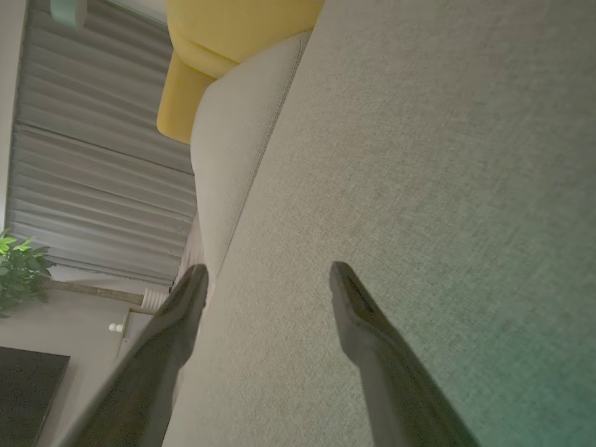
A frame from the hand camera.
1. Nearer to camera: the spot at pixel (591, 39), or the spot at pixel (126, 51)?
The spot at pixel (591, 39).
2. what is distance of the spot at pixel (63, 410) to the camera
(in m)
Approximately 2.1 metres.
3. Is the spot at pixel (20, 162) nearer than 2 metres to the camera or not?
Nope.
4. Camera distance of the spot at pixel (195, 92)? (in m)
Approximately 2.6 metres.
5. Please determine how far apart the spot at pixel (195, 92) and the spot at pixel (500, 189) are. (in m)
Approximately 2.8 metres.
